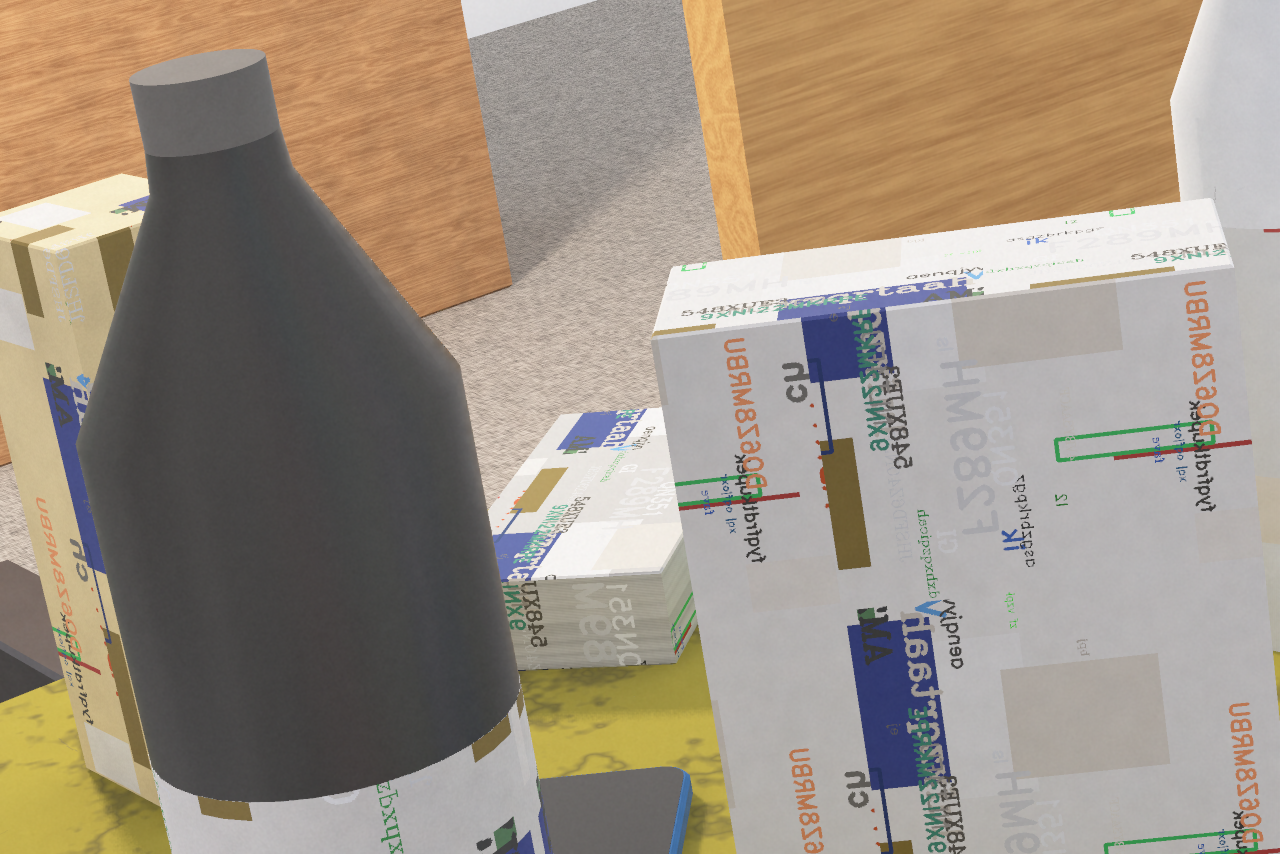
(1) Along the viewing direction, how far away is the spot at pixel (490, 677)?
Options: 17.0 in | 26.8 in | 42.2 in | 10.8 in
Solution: 26.8 in
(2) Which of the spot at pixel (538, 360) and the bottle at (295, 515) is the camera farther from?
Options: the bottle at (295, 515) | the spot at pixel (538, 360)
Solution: the spot at pixel (538, 360)
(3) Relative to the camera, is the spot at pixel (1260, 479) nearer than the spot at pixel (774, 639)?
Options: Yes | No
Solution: No
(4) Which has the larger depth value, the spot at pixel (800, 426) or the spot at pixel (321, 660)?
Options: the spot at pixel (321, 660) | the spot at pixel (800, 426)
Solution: the spot at pixel (800, 426)
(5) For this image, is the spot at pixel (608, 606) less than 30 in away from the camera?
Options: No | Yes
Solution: No
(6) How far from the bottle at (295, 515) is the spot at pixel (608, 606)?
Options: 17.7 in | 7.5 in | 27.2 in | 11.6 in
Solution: 17.7 in
